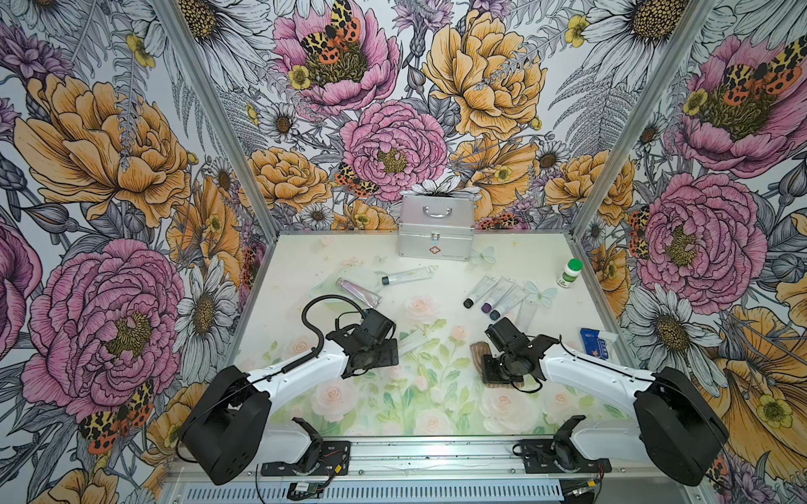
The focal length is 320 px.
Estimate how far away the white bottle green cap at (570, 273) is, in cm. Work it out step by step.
Opposite edges: (562, 287), (579, 259)
Real span ≈ 10.8 cm
Apparent span = sqrt((579 - 562)^2 + (287 - 259)^2) = 33 px
Distance = focal length * real span / apparent span = 320 * 10.8 / 33 = 104.7 cm
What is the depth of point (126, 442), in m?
0.631
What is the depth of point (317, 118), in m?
0.934
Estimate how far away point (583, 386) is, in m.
0.547
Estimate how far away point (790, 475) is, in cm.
57.3
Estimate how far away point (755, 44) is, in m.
0.621
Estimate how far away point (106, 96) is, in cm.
59.0
